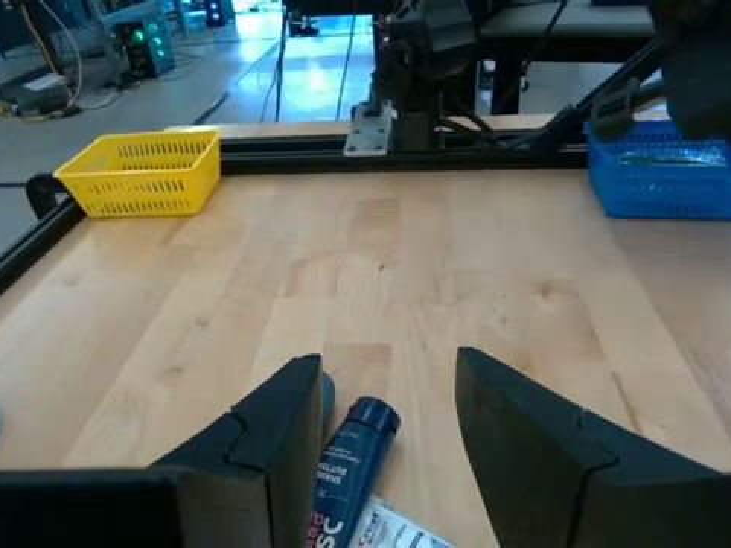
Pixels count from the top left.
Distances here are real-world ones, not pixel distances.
The distance separating the point at (20, 98) and the point at (530, 242) is roughly 452.6 cm.
Of the point at (530, 242) and the point at (428, 162), the one sitting further away is the point at (428, 162).
Between the point at (629, 25) and the point at (20, 98), the one that comes first in depth is the point at (629, 25).
As the crow flies, the point at (428, 162) to the point at (629, 25) is 50.7 cm.
